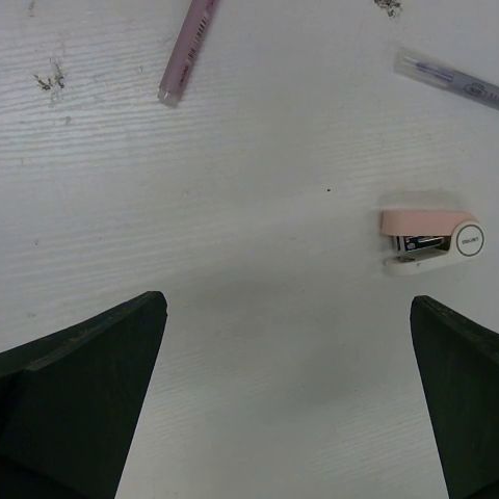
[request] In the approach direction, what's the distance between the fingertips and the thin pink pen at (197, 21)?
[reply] 15.4 cm.
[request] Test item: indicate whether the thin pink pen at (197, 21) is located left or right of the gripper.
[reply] Left.
